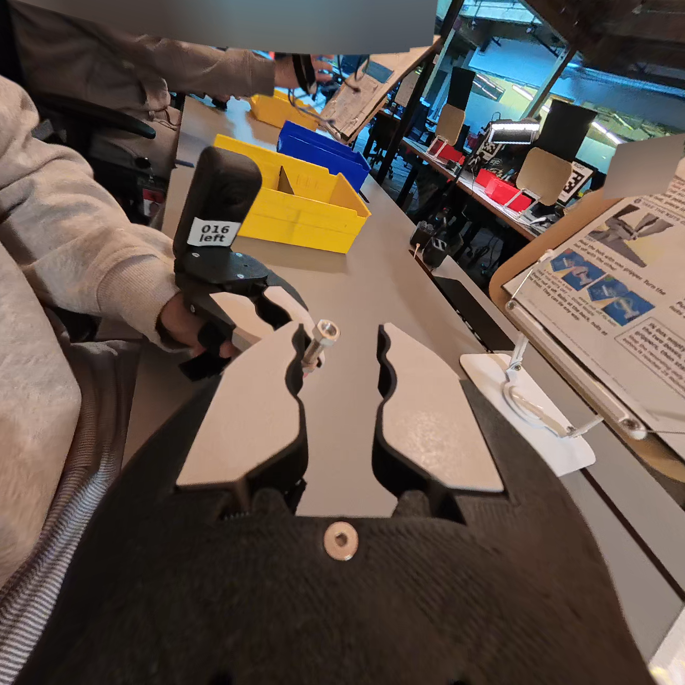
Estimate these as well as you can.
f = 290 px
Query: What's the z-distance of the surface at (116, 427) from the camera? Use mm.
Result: 306 mm.
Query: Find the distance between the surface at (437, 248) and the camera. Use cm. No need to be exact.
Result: 75 cm.
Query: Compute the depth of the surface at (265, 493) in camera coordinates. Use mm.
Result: 61 mm.
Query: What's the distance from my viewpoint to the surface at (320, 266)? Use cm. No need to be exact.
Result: 57 cm.
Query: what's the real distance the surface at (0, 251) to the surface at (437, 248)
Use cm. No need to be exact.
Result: 76 cm.
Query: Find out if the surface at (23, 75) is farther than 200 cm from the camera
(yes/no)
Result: No.
